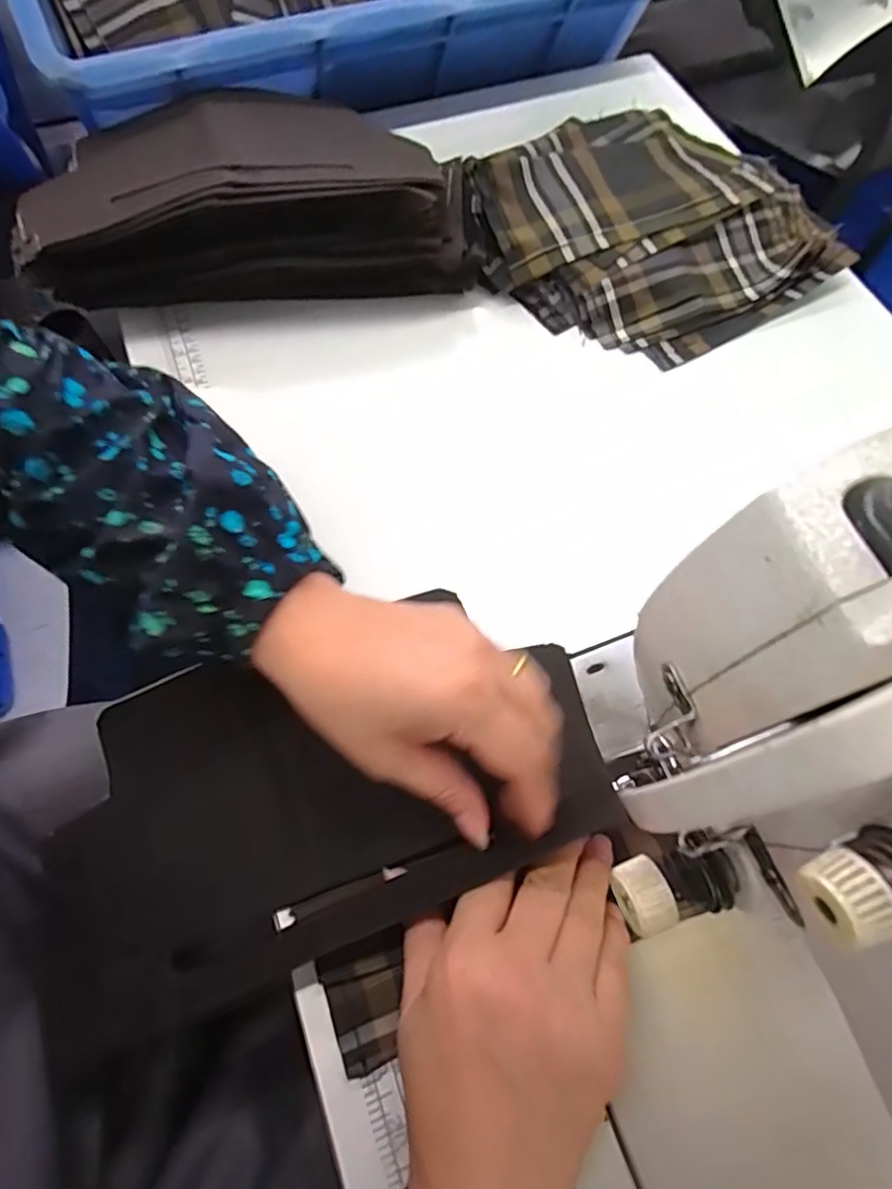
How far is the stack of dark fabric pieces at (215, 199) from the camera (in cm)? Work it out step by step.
Opposite edges: (17, 205), (460, 188)
Real size ~ 32.0 cm
Size in pixels = sqrt((460 - 17)**2 + (205 - 188)**2) = 443 px
Focal length ~ 610 px
Distance = focal length * real size / size in pixels = 610 * 32.0 / 443 = 44.1 cm
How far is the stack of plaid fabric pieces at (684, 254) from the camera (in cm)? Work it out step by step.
Opposite edges: (473, 249), (851, 249)
Real size ~ 28.6 cm
Size in pixels = 851 - 473 = 378 px
Distance = focal length * real size / size in pixels = 610 * 28.6 / 378 = 46.2 cm
